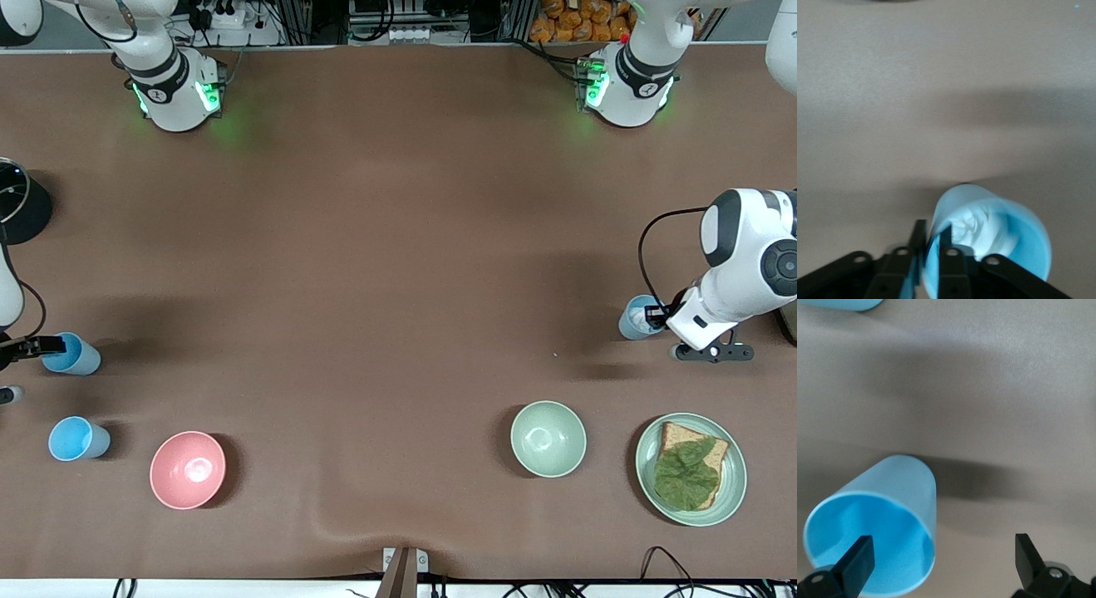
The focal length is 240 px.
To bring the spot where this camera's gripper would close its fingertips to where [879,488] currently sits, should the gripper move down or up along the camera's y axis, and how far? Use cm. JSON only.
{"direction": "up", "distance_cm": 3.6}

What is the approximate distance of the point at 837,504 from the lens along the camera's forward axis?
172mm

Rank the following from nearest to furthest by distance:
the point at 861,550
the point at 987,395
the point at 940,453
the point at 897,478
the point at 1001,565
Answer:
the point at 861,550, the point at 897,478, the point at 987,395, the point at 940,453, the point at 1001,565

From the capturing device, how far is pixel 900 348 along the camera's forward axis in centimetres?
18.6

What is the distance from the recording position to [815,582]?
10.3 cm

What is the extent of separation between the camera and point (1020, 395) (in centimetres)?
19.0

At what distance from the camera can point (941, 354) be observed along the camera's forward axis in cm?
18.5

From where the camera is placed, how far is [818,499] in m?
0.240

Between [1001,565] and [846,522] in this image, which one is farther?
[1001,565]

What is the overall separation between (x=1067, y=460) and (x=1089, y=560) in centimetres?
11.8

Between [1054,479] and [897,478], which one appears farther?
[1054,479]

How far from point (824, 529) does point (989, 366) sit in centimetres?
16.3

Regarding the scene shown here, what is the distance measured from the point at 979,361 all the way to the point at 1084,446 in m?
0.115

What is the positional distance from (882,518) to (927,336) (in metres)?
0.153

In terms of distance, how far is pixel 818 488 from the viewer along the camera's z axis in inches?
9.25

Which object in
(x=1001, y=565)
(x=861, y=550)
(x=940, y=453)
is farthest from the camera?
(x=1001, y=565)

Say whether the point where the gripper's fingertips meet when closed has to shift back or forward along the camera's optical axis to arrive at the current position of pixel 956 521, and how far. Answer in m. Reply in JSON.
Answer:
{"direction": "forward", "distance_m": 0.070}

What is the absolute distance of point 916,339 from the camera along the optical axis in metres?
0.183

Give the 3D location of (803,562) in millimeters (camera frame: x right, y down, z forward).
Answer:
(-153, 124, 268)

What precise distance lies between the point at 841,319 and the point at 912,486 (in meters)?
0.135

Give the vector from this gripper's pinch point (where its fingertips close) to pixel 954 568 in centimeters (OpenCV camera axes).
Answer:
(0.9, 6.8, 9.0)

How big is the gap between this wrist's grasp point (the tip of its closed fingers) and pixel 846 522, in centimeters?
7.4

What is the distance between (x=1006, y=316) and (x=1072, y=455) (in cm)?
12.5

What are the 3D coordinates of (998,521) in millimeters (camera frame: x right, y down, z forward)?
(51, 71, 230)

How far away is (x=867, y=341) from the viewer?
0.613ft

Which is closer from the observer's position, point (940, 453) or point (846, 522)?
point (846, 522)

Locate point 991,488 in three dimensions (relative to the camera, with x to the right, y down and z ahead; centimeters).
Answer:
(4.1, 3.7, 22.0)
